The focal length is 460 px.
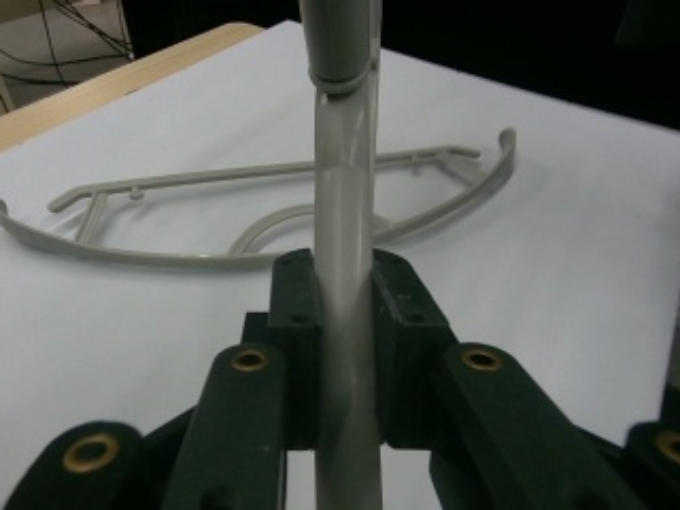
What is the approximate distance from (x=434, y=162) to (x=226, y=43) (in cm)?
36.3

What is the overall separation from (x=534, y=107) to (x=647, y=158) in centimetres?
11.5

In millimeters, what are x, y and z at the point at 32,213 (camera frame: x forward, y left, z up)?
(319, 227, 31)

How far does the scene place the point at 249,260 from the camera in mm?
300

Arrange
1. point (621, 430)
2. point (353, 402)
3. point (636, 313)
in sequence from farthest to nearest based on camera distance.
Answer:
point (636, 313), point (621, 430), point (353, 402)

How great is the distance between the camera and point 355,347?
8.8cm

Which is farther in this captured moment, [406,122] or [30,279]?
[406,122]

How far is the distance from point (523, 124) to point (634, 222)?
14.7cm

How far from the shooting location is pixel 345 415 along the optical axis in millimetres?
84

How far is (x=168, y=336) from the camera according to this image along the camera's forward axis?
262 mm

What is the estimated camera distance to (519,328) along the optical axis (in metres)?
0.30

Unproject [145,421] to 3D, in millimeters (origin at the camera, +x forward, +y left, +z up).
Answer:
(226, 99, -85)

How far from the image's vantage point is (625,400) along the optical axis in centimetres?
27.1

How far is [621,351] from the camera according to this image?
11.62 inches

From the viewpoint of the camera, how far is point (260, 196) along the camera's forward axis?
36.0cm

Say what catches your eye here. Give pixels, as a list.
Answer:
- bar (343, 264)

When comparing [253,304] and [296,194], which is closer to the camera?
[253,304]

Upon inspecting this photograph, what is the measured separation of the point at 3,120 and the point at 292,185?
12.35 inches
